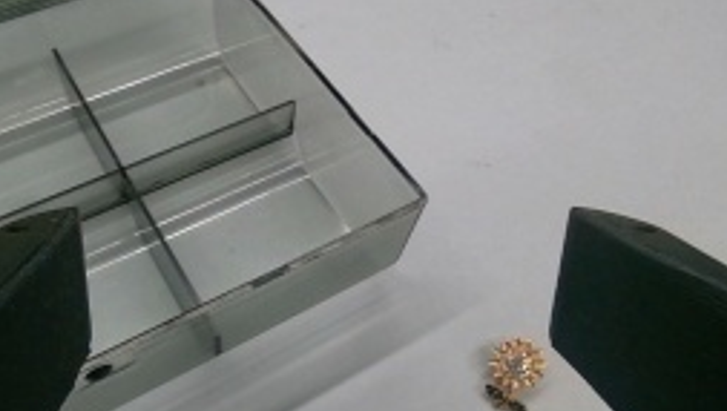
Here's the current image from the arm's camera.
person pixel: No person in this image
